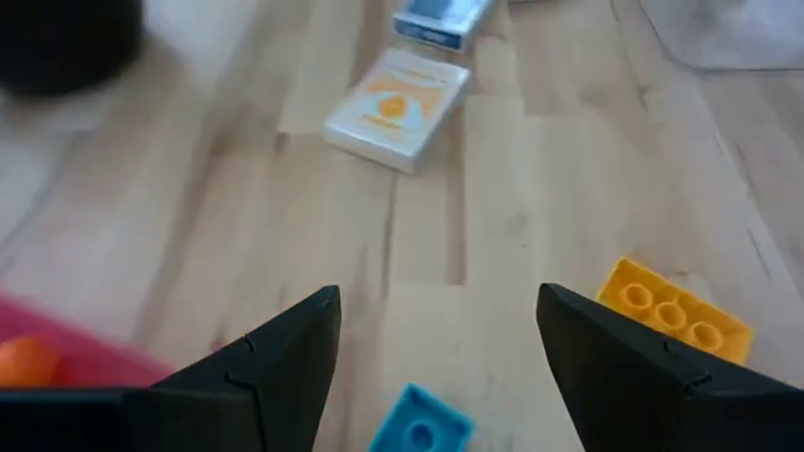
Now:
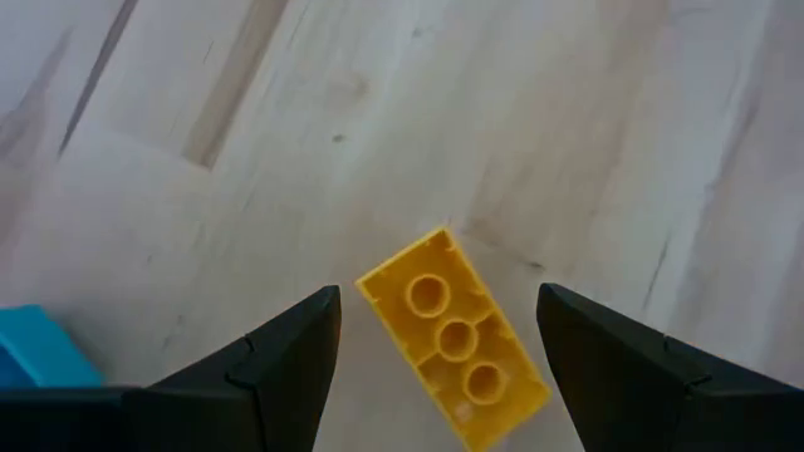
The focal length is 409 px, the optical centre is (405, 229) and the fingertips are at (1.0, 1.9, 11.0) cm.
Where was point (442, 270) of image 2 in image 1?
[636, 280]
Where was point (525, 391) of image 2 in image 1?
[733, 335]
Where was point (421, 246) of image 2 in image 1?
[617, 270]
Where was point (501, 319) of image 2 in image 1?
[689, 294]
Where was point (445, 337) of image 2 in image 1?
[662, 316]
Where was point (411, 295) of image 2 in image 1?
[628, 299]
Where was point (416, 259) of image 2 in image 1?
[618, 278]
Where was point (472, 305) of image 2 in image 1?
[666, 293]
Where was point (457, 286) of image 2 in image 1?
[650, 285]
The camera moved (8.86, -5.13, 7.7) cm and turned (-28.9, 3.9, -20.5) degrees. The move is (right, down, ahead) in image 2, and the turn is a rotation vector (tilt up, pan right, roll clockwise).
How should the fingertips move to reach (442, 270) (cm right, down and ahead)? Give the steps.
Match in image 1: (636, 280)
Lens distortion: small
Without the rotation = (636, 280) rotated by (28.9, -3.9, 20.5) degrees = (609, 147)
Parallax in x = 609 − 442 = 167 px
Pixels from centre = 609 − 405 = 204 px
Depth = (focal length × move right − pixels from centre × move ahead) ÷ parallax = (409 × 8.86 − 204 × 7.7) ÷ 167 = (3623.74 − 1570.8) ÷ 167 = 2052.94 ÷ 167 = 12.3 cm
Right of the camera = (x − centre x) × depth ÷ focal length = (442 − 405) × 12.3 ÷ 409 = 1.1 cm
Down from the camera = (y − centre y) × depth ÷ focal length = (270 − 229) × 12.3 ÷ 409 = 1.2 cm
Offset = (right, down, depth) − fingertips = (1.1, 1.2, 12.3) − (1.0, 1.9, 11.0) = (0.1, -0.7, 1.3) cm
Between the fingers? maybe
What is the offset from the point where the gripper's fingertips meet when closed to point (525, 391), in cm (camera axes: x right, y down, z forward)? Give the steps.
Match in image 1: (733, 335)
Lens distortion: small
Without the rotation = (733, 335) rotated by (28.9, -3.9, 20.5) degrees = (655, 223)
Parallax in y = 223 − 391 = -168 px
Pixels from centre = 223 − 229 = -6 px
Depth = (focal length × move down − pixels from centre × move ahead) ÷ parallax = (409 × (-5.13) − (-6) × 7.7) ÷ (-168) = (-2098.17 − (-46.2)) ÷ (-168) = -2051.97 ÷ (-168) = 12.2 cm
Right of the camera = (x − centre x) × depth ÷ focal length = (525 − 405) × 12.2 ÷ 409 = 3.6 cm
Down from the camera = (y − centre y) × depth ÷ focal length = (391 − 229) × 12.2 ÷ 409 = 4.8 cm
Offset = (right, down, depth) − fingertips = (3.6, 4.8, 12.2) − (1.0, 1.9, 11.0) = (2.6, 2.9, 1.2) cm
Between the fingers? no
